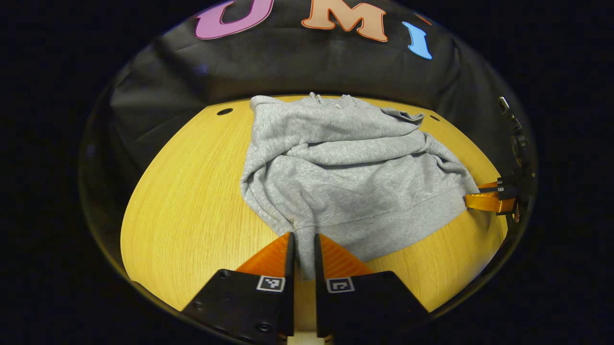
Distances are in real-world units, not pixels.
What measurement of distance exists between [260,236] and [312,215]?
63 mm

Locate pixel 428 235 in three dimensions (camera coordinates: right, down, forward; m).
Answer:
(0.159, 0.089, 0.139)

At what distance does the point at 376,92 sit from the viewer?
0.472 metres

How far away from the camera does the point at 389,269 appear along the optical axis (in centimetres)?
11.8

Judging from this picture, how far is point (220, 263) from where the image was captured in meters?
0.120

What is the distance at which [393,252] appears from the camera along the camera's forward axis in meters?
0.132

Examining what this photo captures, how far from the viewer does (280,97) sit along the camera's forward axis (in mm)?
452

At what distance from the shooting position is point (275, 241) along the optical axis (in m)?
0.121

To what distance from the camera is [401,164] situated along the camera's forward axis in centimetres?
20.7

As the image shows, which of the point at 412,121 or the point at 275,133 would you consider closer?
the point at 275,133

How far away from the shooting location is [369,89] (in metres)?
0.464

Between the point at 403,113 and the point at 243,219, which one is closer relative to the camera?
the point at 243,219

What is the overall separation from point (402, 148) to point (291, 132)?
0.181 m

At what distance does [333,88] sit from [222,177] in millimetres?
491

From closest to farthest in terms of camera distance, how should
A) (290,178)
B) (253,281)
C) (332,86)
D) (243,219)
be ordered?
(253,281) → (243,219) → (290,178) → (332,86)

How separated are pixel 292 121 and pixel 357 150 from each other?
0.104 m

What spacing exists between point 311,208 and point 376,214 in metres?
0.076

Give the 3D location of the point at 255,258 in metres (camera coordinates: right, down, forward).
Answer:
(-0.037, 0.068, 0.092)

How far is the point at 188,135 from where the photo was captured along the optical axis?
0.307m

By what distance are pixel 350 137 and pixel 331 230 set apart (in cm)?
16.2

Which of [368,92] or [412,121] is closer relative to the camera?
[412,121]

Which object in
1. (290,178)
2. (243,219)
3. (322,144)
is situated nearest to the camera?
(243,219)

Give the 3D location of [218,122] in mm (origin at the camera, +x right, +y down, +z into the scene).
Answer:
(-236, -163, 342)
